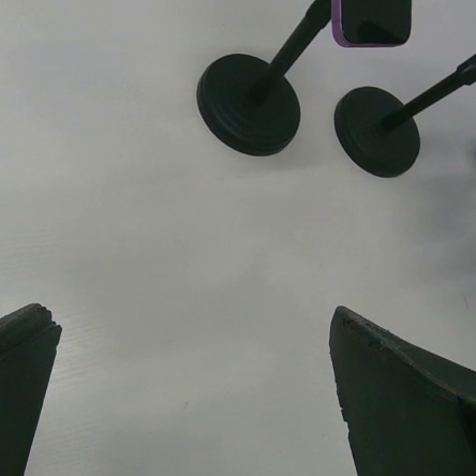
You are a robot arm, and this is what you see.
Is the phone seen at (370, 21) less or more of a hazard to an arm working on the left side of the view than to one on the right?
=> Less.
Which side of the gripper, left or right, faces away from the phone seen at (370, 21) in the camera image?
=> Left.
